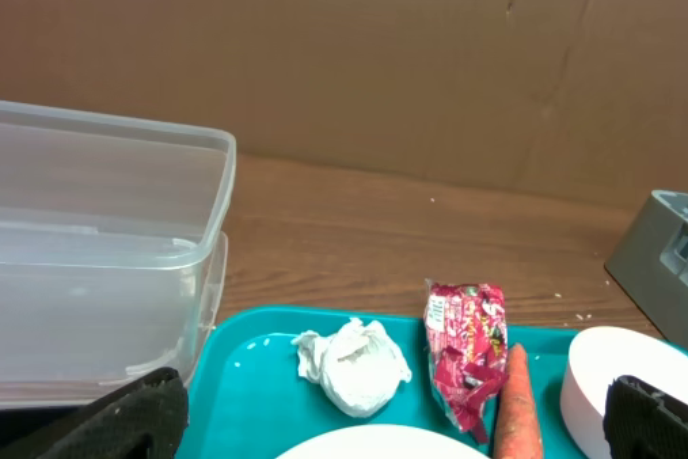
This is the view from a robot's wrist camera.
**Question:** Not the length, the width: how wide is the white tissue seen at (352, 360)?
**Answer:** 5.5 centimetres.

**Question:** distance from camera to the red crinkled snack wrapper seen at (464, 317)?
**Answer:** 34.3 centimetres.

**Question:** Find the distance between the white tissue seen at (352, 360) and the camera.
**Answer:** 28.3 centimetres.

